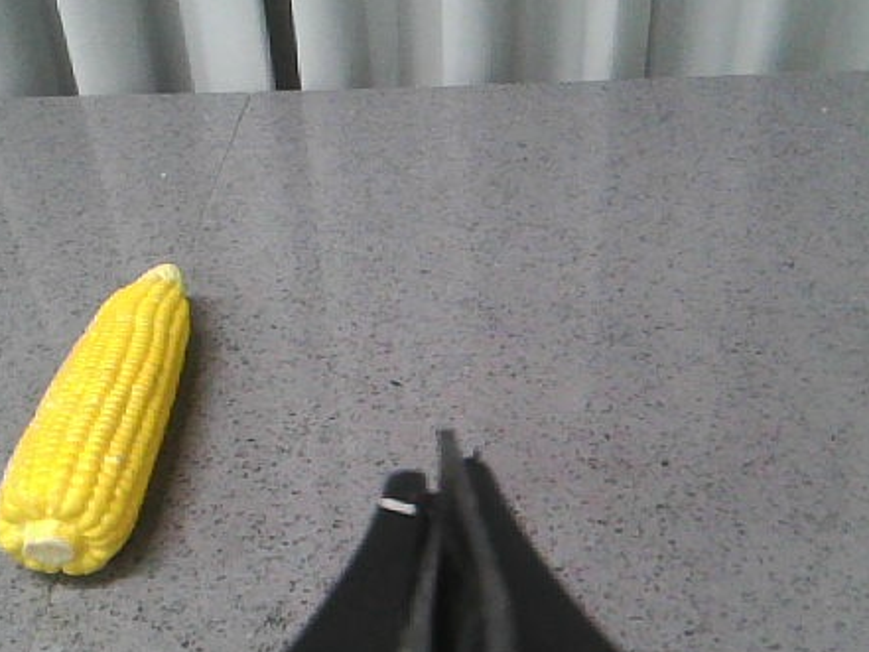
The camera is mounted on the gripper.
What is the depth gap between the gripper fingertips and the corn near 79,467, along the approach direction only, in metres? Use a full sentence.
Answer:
The fingertips would draw level with the corn near 79,467 after a forward move of 0.202 metres.
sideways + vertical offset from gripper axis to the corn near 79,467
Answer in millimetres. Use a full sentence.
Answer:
The alignment correction needed for the corn near 79,467 in the tool frame is 128 millimetres left and 115 millimetres down.
